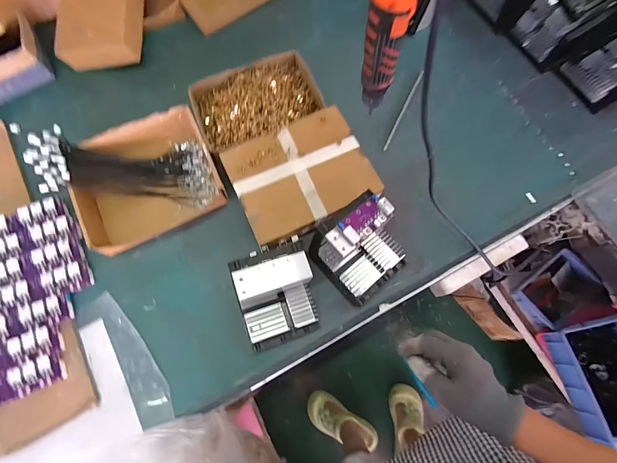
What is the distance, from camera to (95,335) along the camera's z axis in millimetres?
495

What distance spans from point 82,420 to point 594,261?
85.5 cm

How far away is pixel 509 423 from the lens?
33.5 centimetres

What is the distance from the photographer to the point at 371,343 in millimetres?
1213

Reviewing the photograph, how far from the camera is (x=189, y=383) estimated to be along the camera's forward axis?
1.560 feet

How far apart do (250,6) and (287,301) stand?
593 mm

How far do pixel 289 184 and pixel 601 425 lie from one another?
89.1cm

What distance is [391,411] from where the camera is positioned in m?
1.11

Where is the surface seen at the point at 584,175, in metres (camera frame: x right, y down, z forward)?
(0.468, -0.095, 0.551)

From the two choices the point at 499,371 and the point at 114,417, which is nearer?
the point at 114,417

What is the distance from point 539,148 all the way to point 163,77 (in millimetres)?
710

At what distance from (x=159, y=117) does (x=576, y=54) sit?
72.0 centimetres

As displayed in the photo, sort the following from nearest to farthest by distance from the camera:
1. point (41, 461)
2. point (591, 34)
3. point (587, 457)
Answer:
1. point (587, 457)
2. point (41, 461)
3. point (591, 34)

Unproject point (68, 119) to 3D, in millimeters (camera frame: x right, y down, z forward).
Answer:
(-446, -207, 604)

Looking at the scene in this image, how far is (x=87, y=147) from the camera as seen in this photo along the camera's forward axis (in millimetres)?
533

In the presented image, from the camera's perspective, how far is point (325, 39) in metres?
0.65

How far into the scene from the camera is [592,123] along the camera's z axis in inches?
23.08

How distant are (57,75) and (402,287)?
75.4cm

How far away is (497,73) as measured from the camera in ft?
2.05

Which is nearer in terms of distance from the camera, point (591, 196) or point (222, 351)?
point (222, 351)

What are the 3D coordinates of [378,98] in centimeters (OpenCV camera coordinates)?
(9.4, -17.8, 43.6)

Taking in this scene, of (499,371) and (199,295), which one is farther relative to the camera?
(499,371)

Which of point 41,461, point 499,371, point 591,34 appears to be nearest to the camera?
point 41,461
